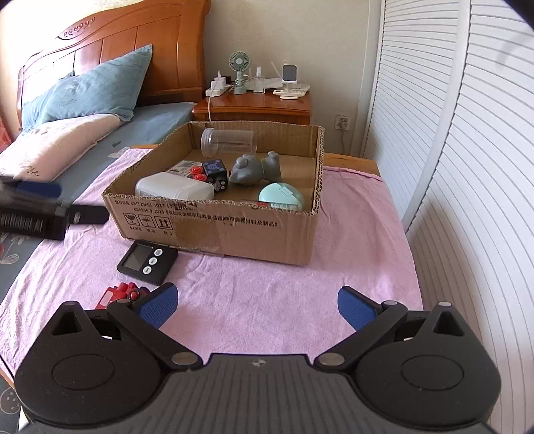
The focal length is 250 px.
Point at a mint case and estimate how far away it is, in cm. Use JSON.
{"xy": [282, 199], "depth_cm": 29.7}
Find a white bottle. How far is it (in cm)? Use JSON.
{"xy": [174, 190], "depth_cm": 26.6}
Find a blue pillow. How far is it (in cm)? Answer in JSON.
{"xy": [97, 90], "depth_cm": 81.5}
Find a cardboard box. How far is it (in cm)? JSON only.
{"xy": [217, 227], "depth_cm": 25.1}
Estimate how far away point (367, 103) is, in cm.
110.3
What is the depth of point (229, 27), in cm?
93.9
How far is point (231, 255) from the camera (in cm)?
27.8
